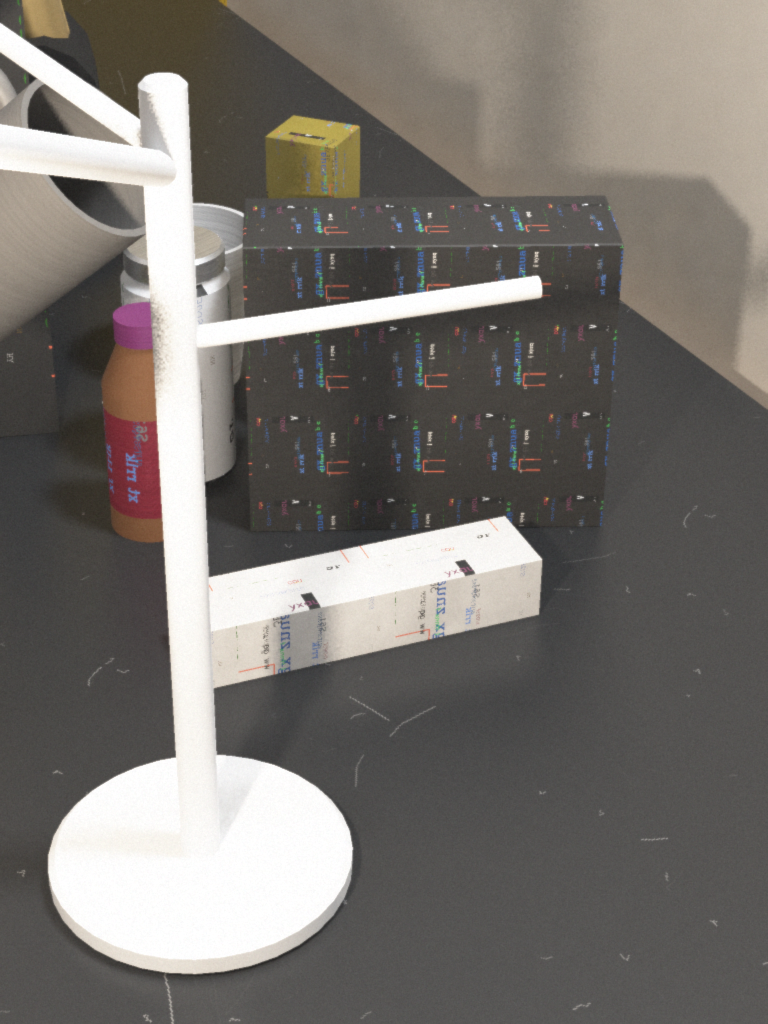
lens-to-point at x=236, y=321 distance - 72.9 cm
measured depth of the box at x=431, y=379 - 105.3 cm
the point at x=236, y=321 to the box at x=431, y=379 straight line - 33.3 cm
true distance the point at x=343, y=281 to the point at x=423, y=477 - 12.6 cm
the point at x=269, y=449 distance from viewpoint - 107.1 cm
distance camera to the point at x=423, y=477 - 108.4 cm
